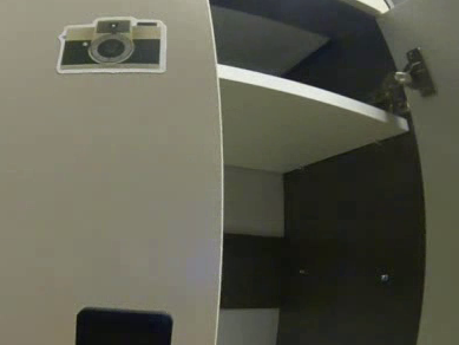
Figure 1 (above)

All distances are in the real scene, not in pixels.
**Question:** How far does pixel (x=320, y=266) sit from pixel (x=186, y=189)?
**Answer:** 13.8 inches

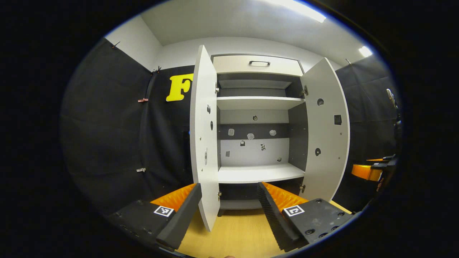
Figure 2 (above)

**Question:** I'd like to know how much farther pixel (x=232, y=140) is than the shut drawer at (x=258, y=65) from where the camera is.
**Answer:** 11.4 inches

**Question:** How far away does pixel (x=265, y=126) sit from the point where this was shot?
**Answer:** 31.1 inches

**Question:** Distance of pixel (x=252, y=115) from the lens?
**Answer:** 31.4 inches

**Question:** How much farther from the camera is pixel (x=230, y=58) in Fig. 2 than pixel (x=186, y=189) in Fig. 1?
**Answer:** 13.5 inches

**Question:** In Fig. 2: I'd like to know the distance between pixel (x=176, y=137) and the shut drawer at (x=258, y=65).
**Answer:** 33.5 inches

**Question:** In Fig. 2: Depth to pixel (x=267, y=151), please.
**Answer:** 30.8 inches

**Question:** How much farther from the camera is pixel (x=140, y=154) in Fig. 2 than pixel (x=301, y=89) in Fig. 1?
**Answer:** 17.5 inches

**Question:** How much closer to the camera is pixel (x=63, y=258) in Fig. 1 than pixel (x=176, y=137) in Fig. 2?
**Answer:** 29.3 inches

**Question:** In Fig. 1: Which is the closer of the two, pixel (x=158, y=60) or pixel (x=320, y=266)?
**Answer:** pixel (x=158, y=60)

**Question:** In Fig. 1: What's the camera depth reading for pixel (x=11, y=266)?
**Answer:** 5.7 inches

